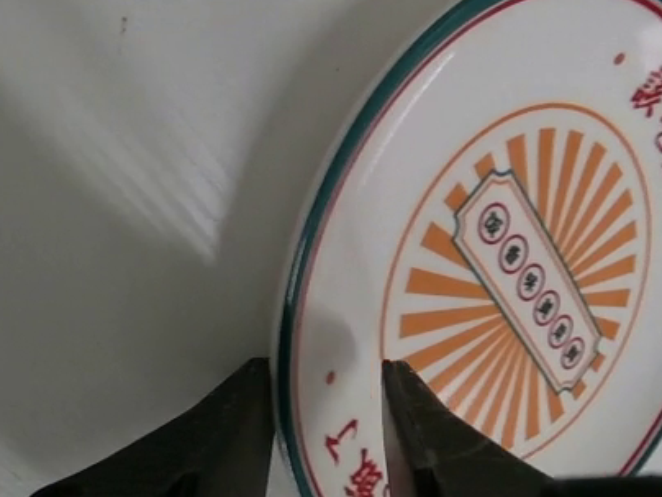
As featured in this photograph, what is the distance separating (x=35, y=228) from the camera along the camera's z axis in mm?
116

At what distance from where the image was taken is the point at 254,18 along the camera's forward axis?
13.0 centimetres

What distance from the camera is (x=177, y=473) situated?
0.263ft

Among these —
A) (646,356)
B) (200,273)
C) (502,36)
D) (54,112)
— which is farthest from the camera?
(646,356)

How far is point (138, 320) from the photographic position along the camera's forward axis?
0.424 feet

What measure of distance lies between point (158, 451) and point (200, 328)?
0.050 meters

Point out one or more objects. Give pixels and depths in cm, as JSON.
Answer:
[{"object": "sunburst plate", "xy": [525, 278], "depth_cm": 18.5}]

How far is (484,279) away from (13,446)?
0.394ft

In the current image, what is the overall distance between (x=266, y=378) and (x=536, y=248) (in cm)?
9.3

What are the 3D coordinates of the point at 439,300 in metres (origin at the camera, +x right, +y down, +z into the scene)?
(0.029, 0.014, 0.168)

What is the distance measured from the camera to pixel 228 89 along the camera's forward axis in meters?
0.130

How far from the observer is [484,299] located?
0.177 m

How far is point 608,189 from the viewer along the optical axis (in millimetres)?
195

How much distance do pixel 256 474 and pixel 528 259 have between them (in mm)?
104

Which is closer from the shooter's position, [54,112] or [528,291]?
[54,112]

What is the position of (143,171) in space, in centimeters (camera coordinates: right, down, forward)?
(-3.6, -1.4, 12.4)

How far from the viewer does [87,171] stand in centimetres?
11.9

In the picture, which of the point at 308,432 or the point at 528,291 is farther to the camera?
the point at 528,291
